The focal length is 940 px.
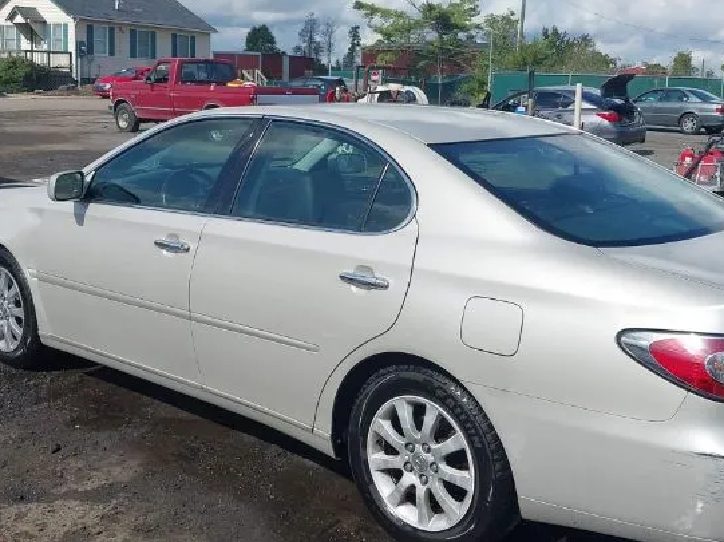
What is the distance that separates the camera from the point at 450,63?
46.7 m

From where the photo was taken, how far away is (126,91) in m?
23.2

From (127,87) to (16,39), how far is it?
2948 centimetres

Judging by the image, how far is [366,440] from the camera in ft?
11.3

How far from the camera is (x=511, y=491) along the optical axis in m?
3.09

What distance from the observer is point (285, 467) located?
408cm

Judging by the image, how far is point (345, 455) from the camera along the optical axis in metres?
3.72

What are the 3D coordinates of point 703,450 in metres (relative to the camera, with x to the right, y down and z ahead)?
(0.96, 0.51, 2.67)

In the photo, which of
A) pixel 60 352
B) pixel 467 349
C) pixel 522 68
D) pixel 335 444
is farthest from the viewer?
pixel 522 68

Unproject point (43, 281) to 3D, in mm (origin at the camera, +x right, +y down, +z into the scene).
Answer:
(-1590, 51, 4769)

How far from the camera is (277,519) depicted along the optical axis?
3.63 m

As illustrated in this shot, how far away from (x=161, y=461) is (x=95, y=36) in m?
47.5

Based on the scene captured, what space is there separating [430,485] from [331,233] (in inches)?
38.5

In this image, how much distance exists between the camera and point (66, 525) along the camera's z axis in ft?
11.8

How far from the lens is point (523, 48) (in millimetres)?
42680

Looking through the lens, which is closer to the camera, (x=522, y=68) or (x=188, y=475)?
(x=188, y=475)

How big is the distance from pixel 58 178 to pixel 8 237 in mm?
611

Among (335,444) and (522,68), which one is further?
(522,68)

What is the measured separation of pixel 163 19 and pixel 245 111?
5082cm

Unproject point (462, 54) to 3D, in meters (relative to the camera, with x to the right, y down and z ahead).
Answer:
(5.00, -10.80, 46.41)

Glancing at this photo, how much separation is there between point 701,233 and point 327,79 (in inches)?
1061

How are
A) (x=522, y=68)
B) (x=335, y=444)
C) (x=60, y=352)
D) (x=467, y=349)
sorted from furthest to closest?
(x=522, y=68), (x=60, y=352), (x=335, y=444), (x=467, y=349)

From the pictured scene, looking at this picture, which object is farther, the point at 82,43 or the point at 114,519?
the point at 82,43
